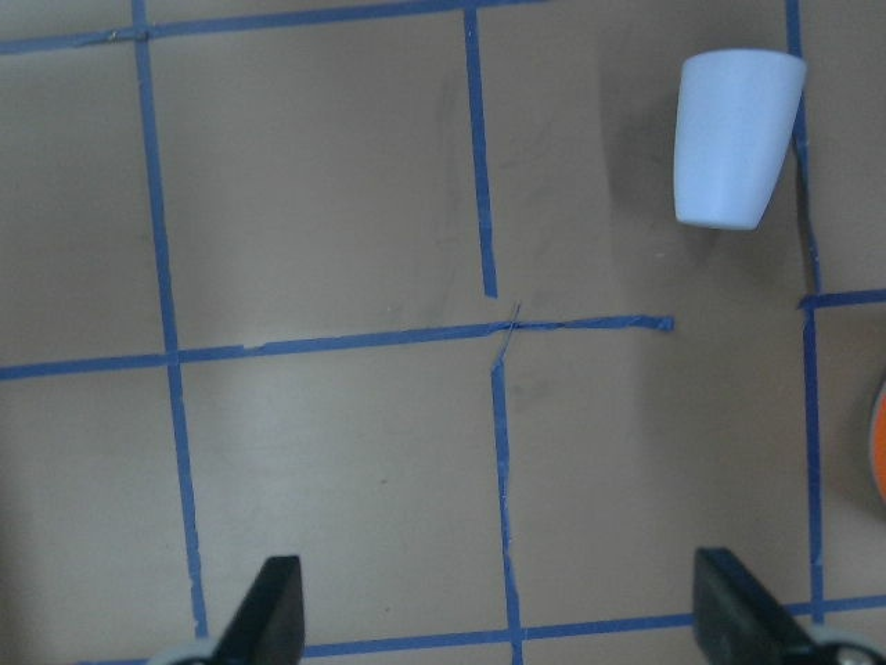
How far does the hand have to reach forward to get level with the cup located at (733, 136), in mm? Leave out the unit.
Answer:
283
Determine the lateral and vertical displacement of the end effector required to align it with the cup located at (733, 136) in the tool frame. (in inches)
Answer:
right by 6.9, up by 6.2
